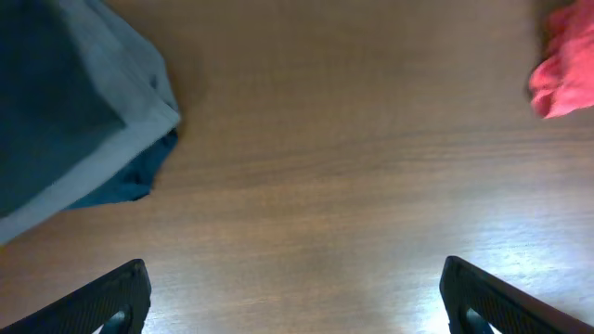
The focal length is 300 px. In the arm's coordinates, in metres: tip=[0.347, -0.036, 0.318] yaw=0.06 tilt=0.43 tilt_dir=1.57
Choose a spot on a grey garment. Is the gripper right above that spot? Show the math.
Grey garment: at (116, 63)
Where the gripper would land: (290, 185)
Offset right in the image ≈ -0.209 m
Offset up in the image ≈ 0.151 m
Image right, in the arm's axes = (cos(yaw), sin(yaw)) = (cos(0.06), sin(0.06)) = (0.998, 0.060)
Image up, in the arm's axes = (-sin(yaw), cos(yaw)) = (-0.060, 0.998)
Move = offset right × image right + offset up × image up = -0.209 × (0.998, 0.060) + 0.151 × (-0.060, 0.998) = (-0.218, 0.138) m
Goal = tip + move = (0.347, -0.036) + (-0.218, 0.138) = (0.129, 0.102) m
Distance to move = √((-0.218)² + 0.138²) = 0.258 m
Lined up (within 0.02 m)? 0.258 ≥ 0.02, so no
